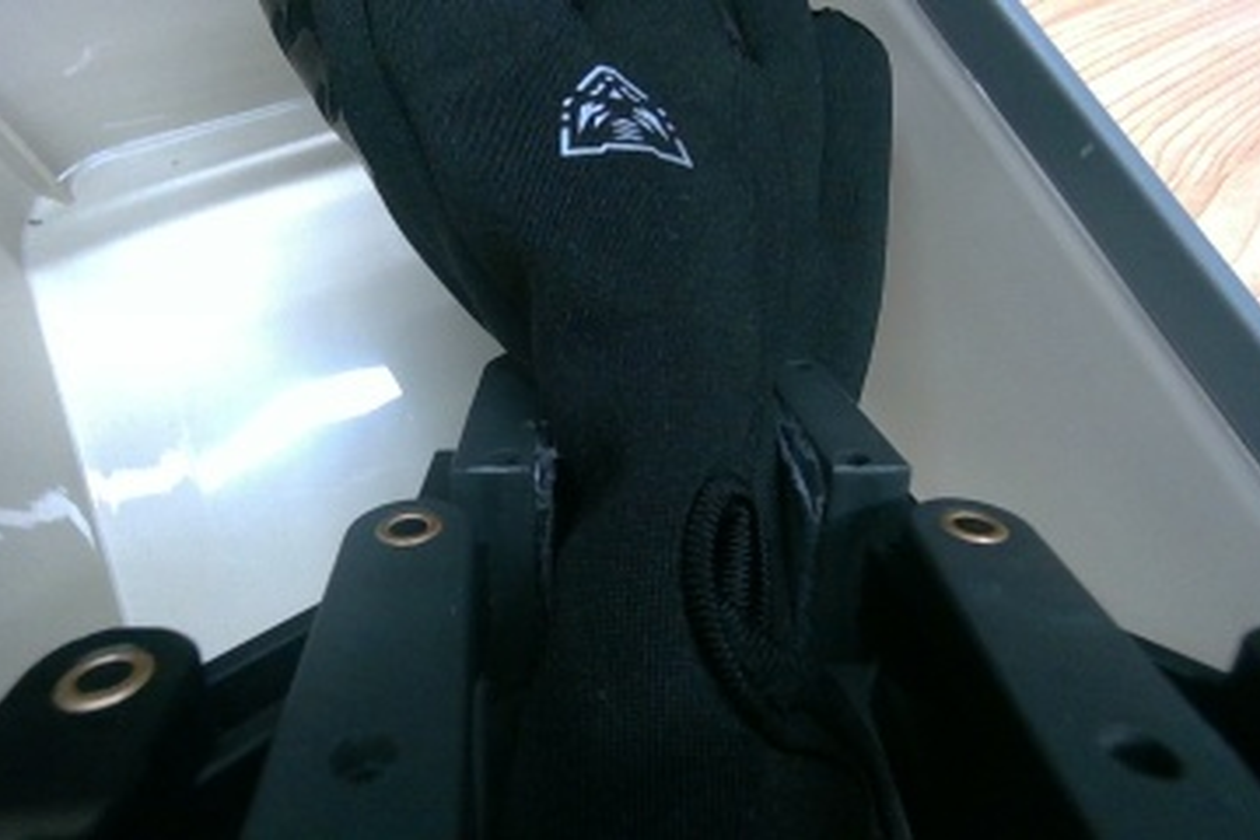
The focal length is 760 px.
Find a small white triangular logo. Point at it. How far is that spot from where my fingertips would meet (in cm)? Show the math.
Where the fingertips would meet: at (663, 433), depth ≈ 11.2 cm
Small white triangular logo: at (614, 120), depth ≈ 9.6 cm
Forward = object depth - fingertip depth = 9.6 - 11.2 = -1.6 cm
Right of the fingertips ≈ -0.7 cm
Down from the fingertips ≈ -4.0 cm
Total distance = √(forward² + right² + down²) = √((-1.6)² + (-0.7)² + (-4.0)²) = 4.4 cm
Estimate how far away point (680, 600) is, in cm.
8.1
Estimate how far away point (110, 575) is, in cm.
16.0
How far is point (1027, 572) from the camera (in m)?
0.069
